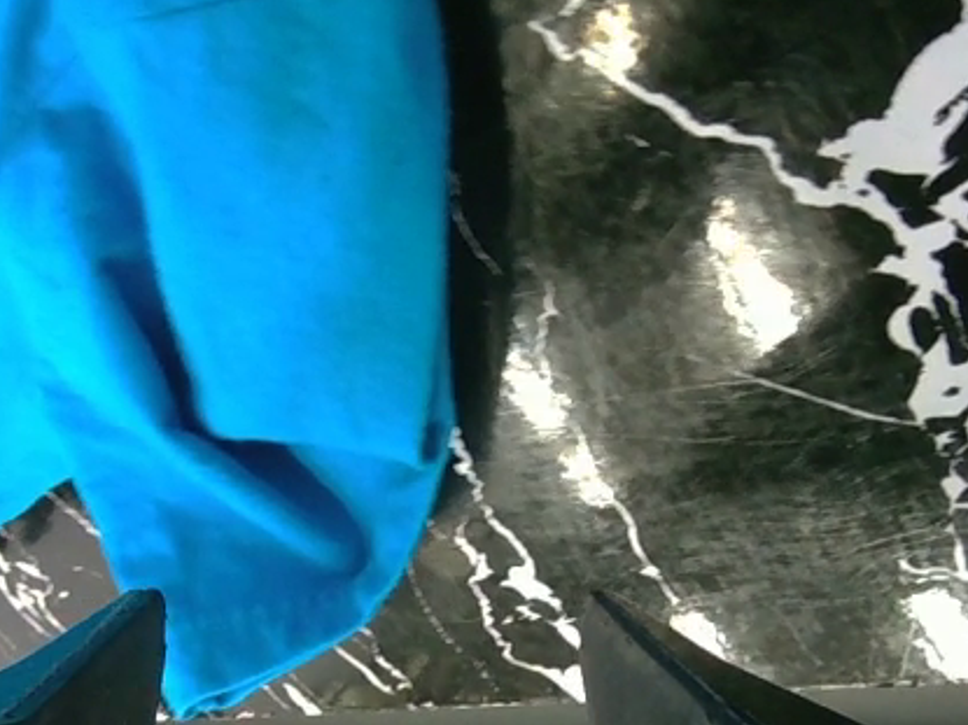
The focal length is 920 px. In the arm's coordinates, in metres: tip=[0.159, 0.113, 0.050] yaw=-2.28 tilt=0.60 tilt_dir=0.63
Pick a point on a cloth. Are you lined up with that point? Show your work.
Cloth: at (10, 208)
Spot straight below the gripper: (489, 472)
Error right in the image ≈ -0.097 m
Error up in the image ≈ 0.038 m
Image right, in the arm's axes = (cos(yaw), sin(yaw)) = (cos(-2.28), sin(-2.28)) = (-0.651, -0.759)
Image up, in the arm's axes = (-sin(yaw), cos(yaw)) = (0.759, -0.651)
Move = error right * image right + error up * image up = -0.097 * (-0.651, -0.759) + 0.038 * (0.759, -0.651) = (0.092, 0.049) m
Goal = tip + move = (0.159, 0.113) + (0.092, 0.049) = (0.251, 0.162) m
Length of the move = sqrt(0.092^2 + 0.049^2) = 0.104 m
Lined up (within 0.02 m)? 0.104 >= 0.02, so no
